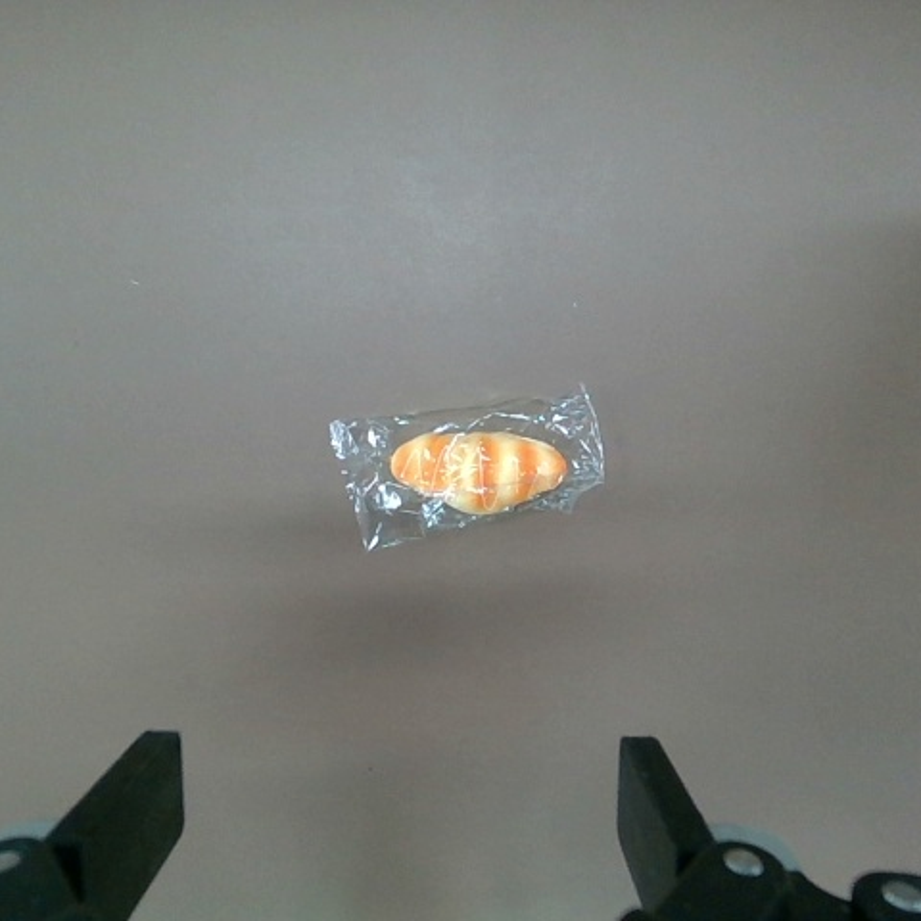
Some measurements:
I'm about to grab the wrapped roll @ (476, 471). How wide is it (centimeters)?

6.1 cm

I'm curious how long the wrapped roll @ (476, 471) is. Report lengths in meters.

0.129 m

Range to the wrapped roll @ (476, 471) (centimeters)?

53.6 cm

